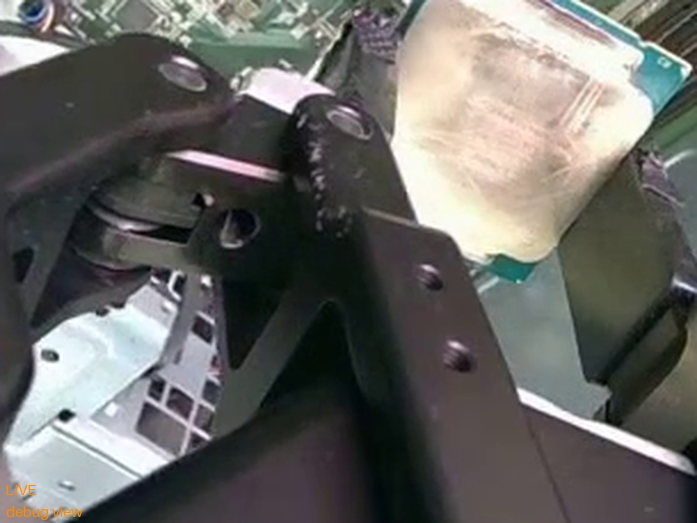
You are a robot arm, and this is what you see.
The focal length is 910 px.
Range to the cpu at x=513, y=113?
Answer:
142 millimeters.
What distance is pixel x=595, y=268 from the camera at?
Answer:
143 millimeters.
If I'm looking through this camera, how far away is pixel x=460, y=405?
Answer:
74 millimeters.
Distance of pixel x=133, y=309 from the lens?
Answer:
281 millimeters.
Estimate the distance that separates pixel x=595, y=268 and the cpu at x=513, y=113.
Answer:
28 millimeters.
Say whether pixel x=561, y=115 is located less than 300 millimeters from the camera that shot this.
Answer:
Yes.
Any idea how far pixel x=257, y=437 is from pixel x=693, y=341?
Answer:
64 millimeters.
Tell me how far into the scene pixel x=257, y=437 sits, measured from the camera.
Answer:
73 millimeters.
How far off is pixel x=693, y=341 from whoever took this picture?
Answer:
112 millimeters.
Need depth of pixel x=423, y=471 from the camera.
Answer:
67 millimeters.
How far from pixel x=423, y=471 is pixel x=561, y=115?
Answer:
88 millimeters.
